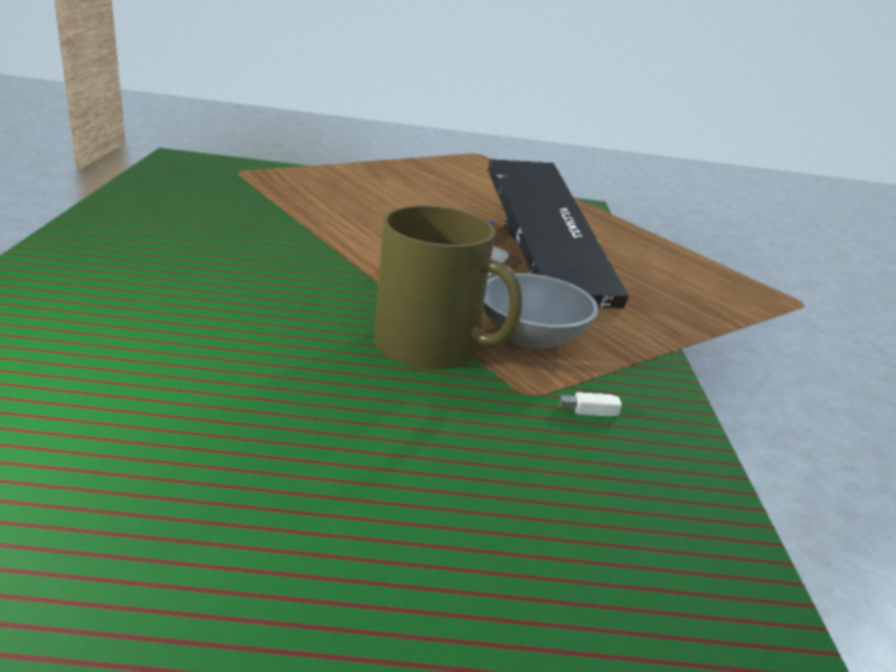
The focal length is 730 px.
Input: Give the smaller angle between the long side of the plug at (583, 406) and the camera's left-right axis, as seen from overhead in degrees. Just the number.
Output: 3
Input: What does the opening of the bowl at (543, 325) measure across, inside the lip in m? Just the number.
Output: 0.093
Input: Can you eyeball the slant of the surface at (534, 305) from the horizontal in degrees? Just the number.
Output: 46
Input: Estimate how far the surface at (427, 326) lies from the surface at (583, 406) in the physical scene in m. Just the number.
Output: 0.129
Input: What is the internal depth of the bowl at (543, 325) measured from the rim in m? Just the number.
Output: 0.035
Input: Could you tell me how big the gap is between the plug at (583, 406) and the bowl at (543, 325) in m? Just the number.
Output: 0.057
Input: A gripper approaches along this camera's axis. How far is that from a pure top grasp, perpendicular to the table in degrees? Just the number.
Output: 61
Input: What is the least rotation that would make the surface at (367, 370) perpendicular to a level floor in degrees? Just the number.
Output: 90
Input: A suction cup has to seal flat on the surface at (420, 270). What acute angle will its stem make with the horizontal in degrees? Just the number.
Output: 0
